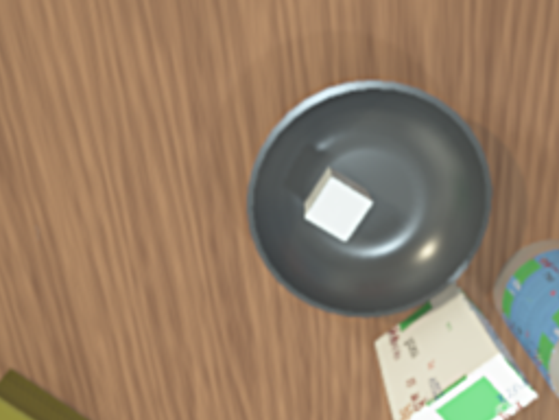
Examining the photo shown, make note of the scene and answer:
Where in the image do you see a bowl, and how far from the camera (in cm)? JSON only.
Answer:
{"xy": [405, 184], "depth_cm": 30.1}

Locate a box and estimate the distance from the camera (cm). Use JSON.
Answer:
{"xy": [448, 375], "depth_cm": 25.9}

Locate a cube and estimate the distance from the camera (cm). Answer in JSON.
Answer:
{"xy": [337, 204], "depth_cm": 28.0}

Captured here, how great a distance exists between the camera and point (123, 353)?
34.2 cm

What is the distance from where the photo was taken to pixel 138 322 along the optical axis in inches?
13.21

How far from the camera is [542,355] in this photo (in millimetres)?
254

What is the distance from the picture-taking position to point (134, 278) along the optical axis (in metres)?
0.327

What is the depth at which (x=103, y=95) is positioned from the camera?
0.976ft

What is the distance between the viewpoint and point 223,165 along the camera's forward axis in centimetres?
30.6
